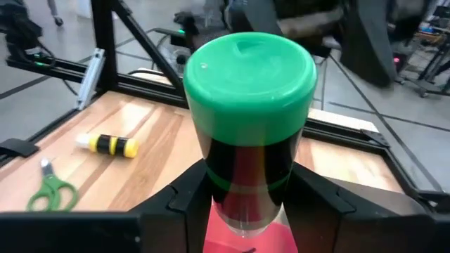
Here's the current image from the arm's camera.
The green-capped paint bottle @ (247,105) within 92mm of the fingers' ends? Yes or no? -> yes
